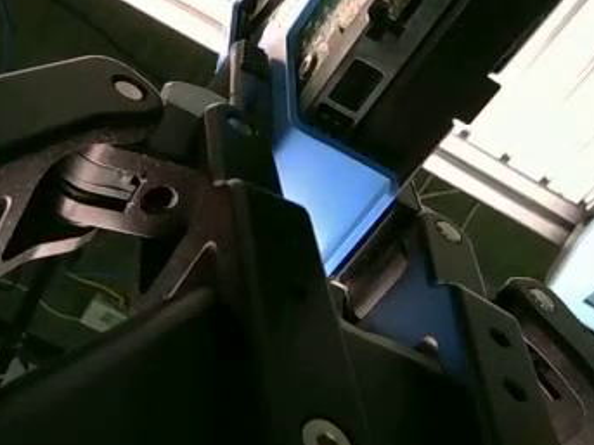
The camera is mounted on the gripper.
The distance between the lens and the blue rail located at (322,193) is 13.5 cm.
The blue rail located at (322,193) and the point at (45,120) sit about 5.9 cm from each other.
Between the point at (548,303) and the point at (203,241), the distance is 6.9 cm.
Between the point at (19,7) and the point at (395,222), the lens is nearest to the point at (395,222).
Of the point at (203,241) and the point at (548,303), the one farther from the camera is the point at (548,303).
